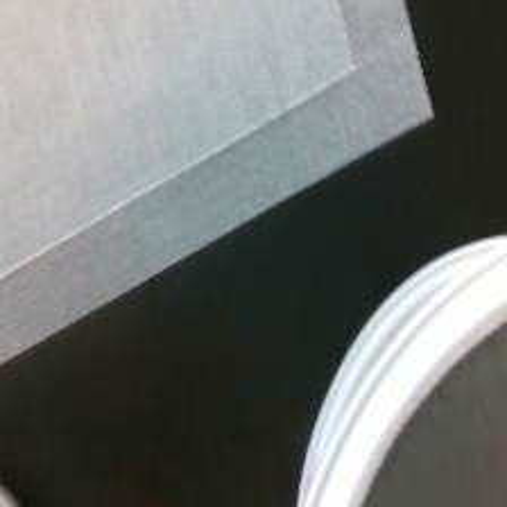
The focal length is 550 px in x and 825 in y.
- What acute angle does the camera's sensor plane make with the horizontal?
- 8°
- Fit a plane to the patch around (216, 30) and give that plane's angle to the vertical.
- 89°
